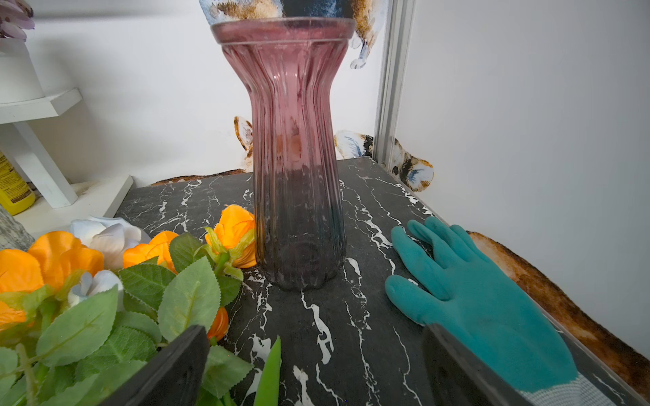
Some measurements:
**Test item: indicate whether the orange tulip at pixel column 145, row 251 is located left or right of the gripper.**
Left, that's it.

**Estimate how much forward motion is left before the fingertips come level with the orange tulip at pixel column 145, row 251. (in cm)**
Roughly 11.3 cm.

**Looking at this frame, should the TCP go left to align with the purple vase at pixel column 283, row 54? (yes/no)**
yes

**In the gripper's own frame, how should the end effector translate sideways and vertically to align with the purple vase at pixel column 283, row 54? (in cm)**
The alignment correction needed for the purple vase at pixel column 283, row 54 in the gripper's frame is 2.0 cm to the left and 10.2 cm up.

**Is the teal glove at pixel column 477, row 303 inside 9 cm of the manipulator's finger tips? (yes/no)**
no

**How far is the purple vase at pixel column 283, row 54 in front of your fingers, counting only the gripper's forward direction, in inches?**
Roughly 3.6 in ahead of the tips.

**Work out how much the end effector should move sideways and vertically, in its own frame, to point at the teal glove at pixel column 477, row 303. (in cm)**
The sideways and vertical offset from the gripper's axis to the teal glove at pixel column 477, row 303 is 14.7 cm to the right and 7.9 cm down.

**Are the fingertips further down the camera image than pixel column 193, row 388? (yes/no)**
No.

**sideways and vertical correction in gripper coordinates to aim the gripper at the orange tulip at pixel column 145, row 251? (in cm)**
The gripper should go 16.5 cm to the left and 4.7 cm down.

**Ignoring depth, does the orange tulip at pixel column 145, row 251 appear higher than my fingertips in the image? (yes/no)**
Yes.

